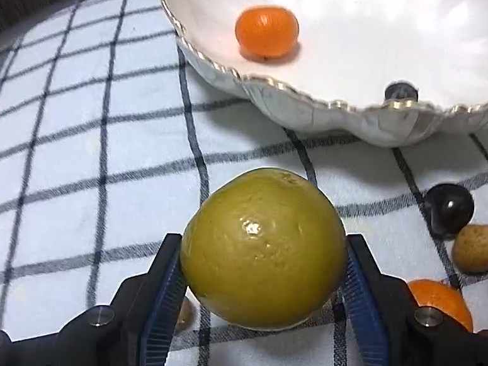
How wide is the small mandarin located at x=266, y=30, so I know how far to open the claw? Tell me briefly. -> Something like 46 mm.
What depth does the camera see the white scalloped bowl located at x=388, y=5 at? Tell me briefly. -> 332 mm, roughly.
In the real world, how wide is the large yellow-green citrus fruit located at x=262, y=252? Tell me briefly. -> About 44 mm across.
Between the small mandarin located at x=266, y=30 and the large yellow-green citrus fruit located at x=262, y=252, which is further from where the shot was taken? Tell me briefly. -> The small mandarin is deeper.
